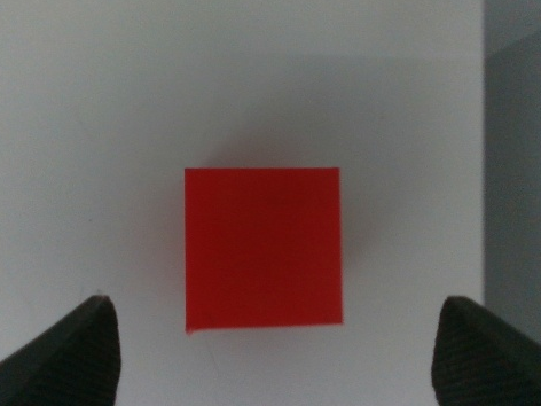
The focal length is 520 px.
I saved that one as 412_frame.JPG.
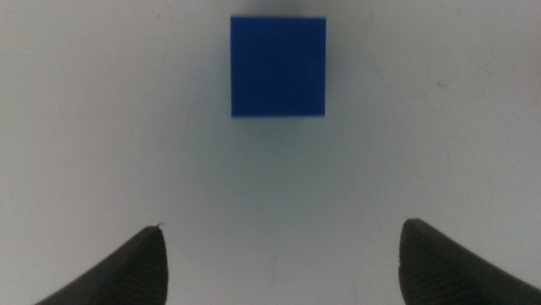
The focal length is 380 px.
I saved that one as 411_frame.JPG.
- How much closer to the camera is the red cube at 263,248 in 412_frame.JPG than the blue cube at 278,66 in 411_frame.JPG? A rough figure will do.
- 5cm
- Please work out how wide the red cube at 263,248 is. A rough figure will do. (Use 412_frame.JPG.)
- 5cm
